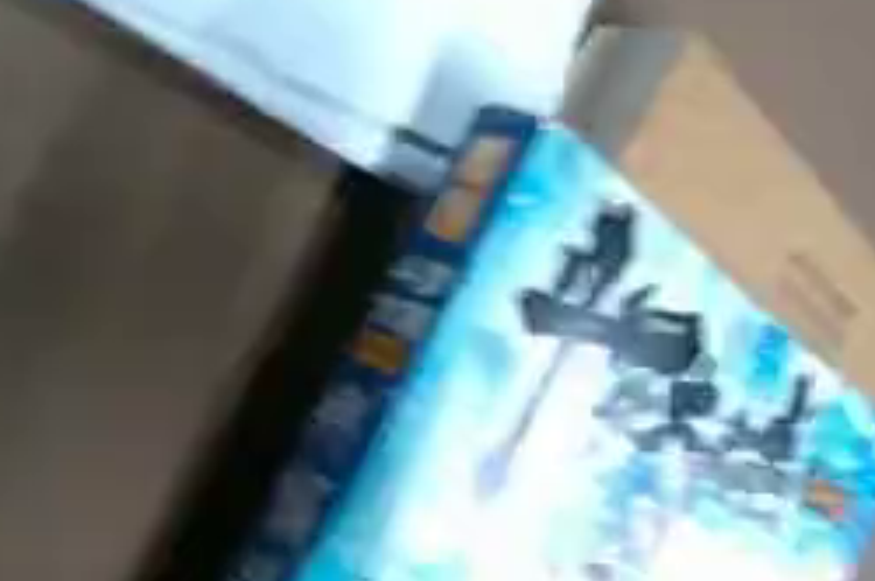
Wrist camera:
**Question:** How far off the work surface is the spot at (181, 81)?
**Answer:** 0.0 centimeters

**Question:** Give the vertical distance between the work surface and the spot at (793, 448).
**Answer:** 4.1 centimeters

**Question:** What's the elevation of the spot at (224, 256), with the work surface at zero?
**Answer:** 0.0 centimeters

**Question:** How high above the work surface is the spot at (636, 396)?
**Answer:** 3.7 centimeters

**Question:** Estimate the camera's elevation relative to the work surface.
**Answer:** 16.8 centimeters

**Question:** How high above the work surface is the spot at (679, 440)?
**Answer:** 3.8 centimeters

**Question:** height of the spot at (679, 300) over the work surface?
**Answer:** 3.7 centimeters

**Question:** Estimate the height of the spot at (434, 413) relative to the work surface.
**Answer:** 3.4 centimeters

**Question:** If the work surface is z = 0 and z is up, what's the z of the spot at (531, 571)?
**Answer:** 3.6 centimeters

